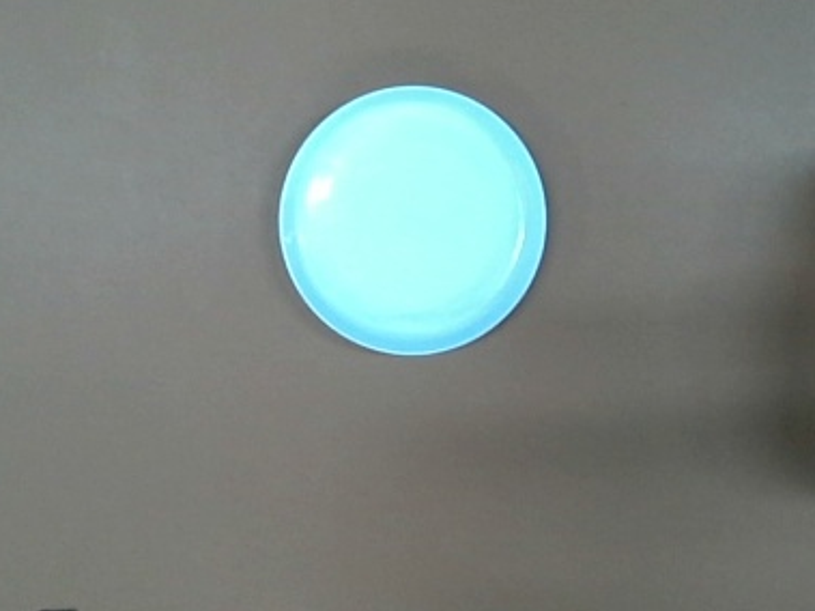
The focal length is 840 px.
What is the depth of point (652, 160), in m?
0.592
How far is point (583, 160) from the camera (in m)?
0.593
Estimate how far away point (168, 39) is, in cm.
58.3
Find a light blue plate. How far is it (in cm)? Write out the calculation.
Location: (411, 196)
Edge pixels: (412, 87), (412, 353)
Size in the image = 353 − 87 = 266 px
Real size ≈ 18.5 cm
Depth = focal length × real size / size in the image = 840 × 18.5 / 266 = 58.4 cm
